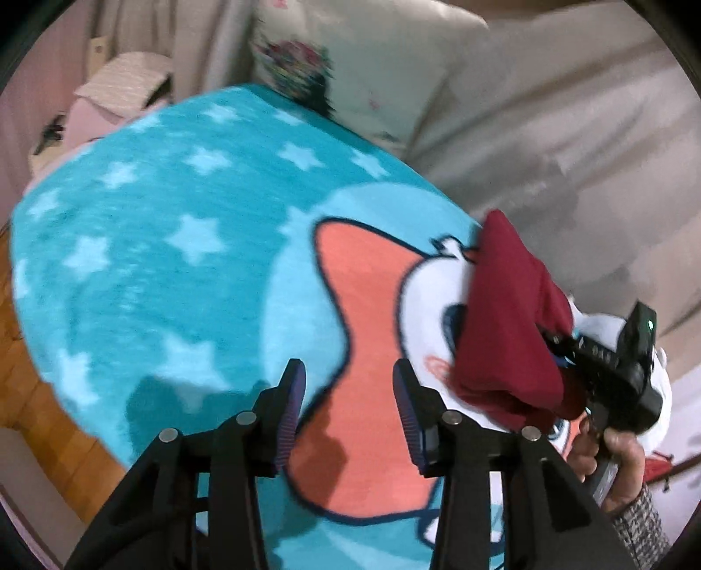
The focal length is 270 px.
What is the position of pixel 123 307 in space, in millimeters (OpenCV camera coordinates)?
(-174, 9, 154)

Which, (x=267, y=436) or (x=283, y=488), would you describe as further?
(x=283, y=488)

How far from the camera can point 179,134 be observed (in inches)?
9.55

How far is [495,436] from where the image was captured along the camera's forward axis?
69mm

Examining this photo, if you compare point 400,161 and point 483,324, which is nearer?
point 483,324

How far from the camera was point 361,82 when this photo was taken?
279mm

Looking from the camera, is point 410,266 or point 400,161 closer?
point 410,266

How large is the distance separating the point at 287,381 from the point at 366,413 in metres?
0.119

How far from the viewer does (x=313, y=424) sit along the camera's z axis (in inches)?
7.03

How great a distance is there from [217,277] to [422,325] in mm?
194

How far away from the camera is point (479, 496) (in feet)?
0.148

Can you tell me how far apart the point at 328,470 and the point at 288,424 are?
0.115 m

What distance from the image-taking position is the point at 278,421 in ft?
0.253

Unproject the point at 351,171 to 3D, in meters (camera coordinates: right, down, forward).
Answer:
(0.003, -0.165, 0.332)

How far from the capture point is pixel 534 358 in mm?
203

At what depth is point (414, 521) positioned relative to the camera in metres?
0.163

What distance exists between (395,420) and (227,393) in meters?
0.133

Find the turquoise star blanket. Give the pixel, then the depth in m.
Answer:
(145, 245), 0.181 m
